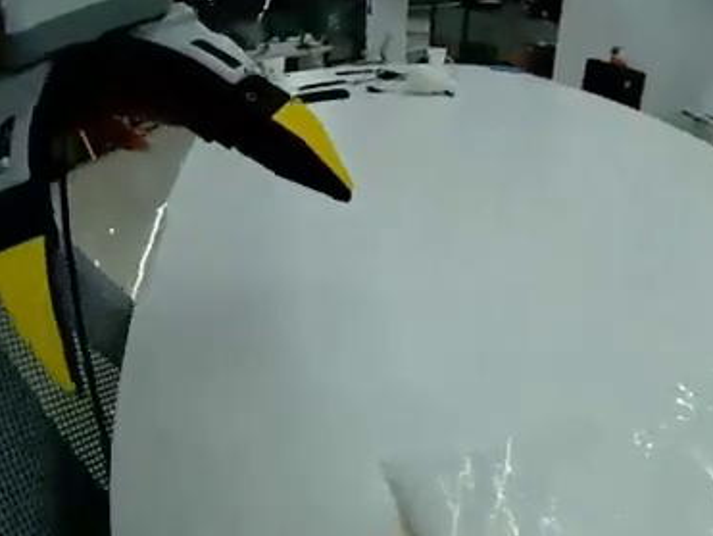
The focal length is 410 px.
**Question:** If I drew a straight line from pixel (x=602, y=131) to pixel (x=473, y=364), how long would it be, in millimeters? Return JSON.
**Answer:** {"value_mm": 653}

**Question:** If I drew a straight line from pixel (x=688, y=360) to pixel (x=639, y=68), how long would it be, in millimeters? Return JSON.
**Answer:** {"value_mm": 2477}

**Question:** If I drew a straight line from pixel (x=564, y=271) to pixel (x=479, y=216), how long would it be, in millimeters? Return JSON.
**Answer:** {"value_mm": 88}

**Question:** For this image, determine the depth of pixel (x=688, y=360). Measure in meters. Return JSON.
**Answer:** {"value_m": 0.167}

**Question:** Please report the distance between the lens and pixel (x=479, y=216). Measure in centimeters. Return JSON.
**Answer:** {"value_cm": 30.7}

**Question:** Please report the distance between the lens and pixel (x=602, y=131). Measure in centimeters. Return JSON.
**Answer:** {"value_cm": 61.4}

